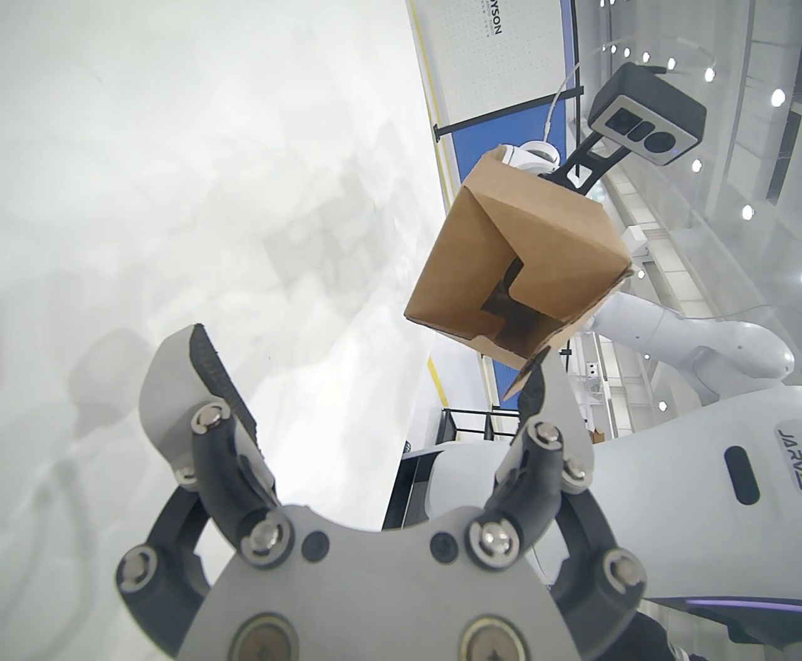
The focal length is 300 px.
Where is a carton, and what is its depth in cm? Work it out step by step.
Location: (524, 258)
Opposite edges: (447, 216), (582, 323)
Size in pixels = √((582 − 447)² + (323 − 216)²) = 172 px
Physical size ≈ 8.2 cm
Depth = focal length × physical size / size in pixels = 300 × 8.2 / 172 = 14.3 cm
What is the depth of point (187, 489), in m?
0.077
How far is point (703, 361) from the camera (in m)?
0.476
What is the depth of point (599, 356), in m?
4.579
